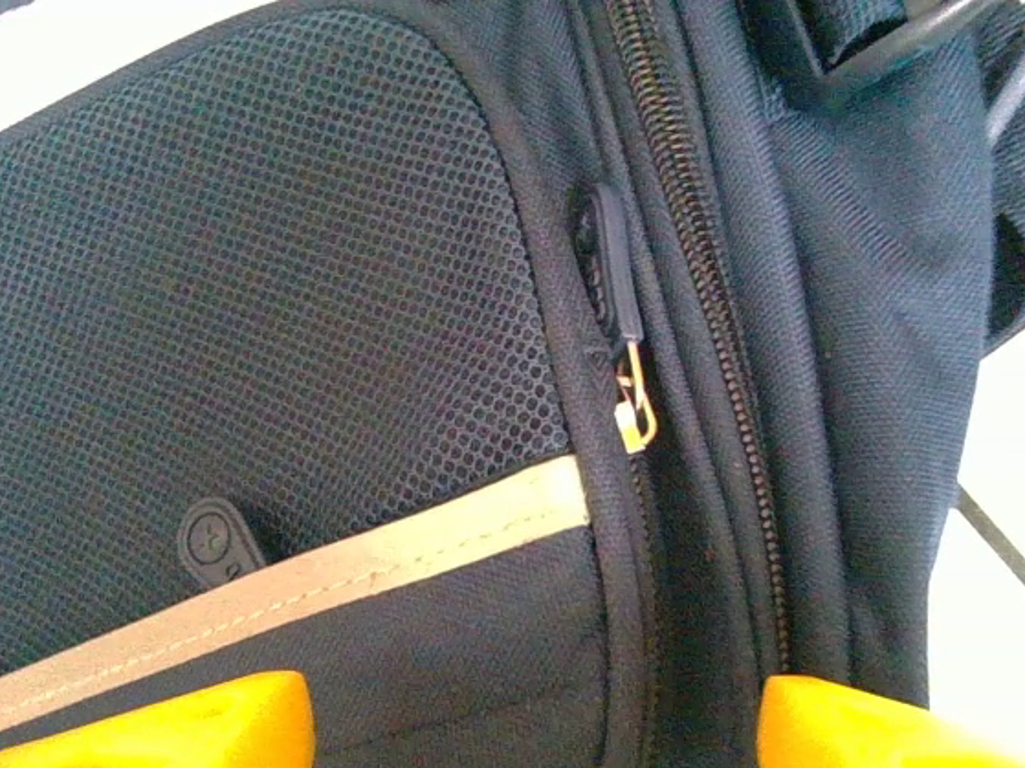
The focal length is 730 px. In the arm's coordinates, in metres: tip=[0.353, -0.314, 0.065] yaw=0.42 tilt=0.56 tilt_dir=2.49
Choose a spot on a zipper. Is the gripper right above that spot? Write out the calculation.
Zipper: pixel (646, 54)
Spot straight below the gripper: (545, 698)
Error right in the picture ≈ 0.012 m
Error up in the picture ≈ 0.094 m
Picture right, in the arm's axes = (cos(yaw), sin(yaw)) = (cos(0.42), sin(0.42)) = (0.913, 0.408)
Picture up, in the arm's axes = (-sin(yaw), cos(yaw)) = (-0.408, 0.913)
Move = error right × picture right + error up × picture up = 0.012 × (0.913, 0.408) + 0.094 × (-0.408, 0.913) = (-0.027, 0.091) m
Target = tip + move = (0.353, -0.314) + (-0.027, 0.091) = (0.326, -0.223) m
Length of the move = √((-0.027)² + 0.091²) = 0.095 m
Lined up (within 0.02 m)? 0.095 ≥ 0.02, so no
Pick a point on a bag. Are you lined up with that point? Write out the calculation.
Bag: pixel (556, 329)
Spot straight below the gripper: (545, 698)
Error right in the picture ≈ 0.002 m
Error up in the picture ≈ 0.051 m
Picture right, in the arm's axes = (cos(yaw), sin(yaw)) = (cos(0.42), sin(0.42)) = (0.913, 0.408)
Picture up, in the arm's axes = (-sin(yaw), cos(yaw)) = (-0.408, 0.913)
Move = error right × picture right + error up × picture up = 0.002 × (0.913, 0.408) + 0.051 × (-0.408, 0.913) = (-0.019, 0.047) m
Target = tip + move = (0.353, -0.314) + (-0.019, 0.047) = (0.334, -0.267) m
Length of the move = √((-0.019)² + 0.047²) = 0.051 m
Lined up (within 0.02 m)? 0.051 ≥ 0.02, so no
